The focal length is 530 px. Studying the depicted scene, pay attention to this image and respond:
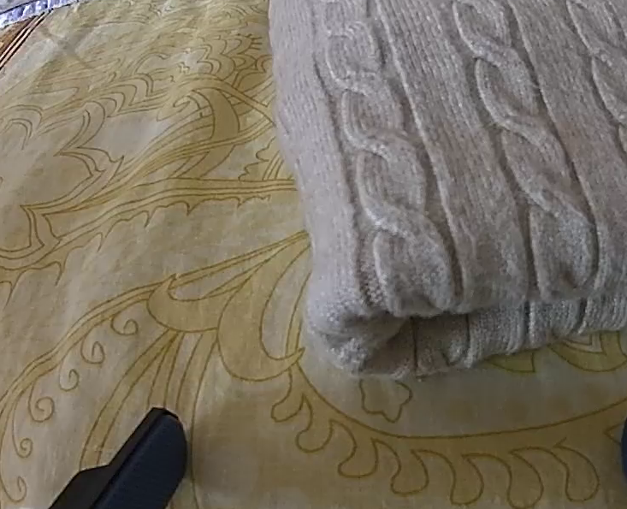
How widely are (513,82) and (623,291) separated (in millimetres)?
49

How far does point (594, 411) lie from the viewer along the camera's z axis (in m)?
0.104

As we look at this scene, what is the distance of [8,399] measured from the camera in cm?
12.7

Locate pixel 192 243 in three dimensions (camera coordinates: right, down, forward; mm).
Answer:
(-35, -3, 151)

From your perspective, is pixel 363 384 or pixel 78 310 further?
pixel 78 310

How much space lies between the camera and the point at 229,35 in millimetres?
215

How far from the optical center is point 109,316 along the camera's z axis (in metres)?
0.138

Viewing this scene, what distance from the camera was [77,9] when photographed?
0.290 metres

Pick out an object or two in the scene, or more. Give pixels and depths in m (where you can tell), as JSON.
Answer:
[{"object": "yellow patterned bedspread", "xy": [84, 259], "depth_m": 0.153}, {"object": "grey cable-knit garment", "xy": [580, 139]}]

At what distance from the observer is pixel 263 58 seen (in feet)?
0.678

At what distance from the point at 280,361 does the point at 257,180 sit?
0.064 metres

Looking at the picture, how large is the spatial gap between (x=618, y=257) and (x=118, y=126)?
0.596 ft

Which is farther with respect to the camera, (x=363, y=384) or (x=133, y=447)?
(x=363, y=384)

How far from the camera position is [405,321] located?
9.9cm

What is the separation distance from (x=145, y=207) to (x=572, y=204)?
0.126 metres

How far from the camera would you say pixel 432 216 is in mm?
88

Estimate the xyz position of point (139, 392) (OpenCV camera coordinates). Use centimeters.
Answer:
(-4.4, 3.3, 12.2)

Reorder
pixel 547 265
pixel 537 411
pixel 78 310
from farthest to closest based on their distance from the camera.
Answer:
1. pixel 78 310
2. pixel 537 411
3. pixel 547 265
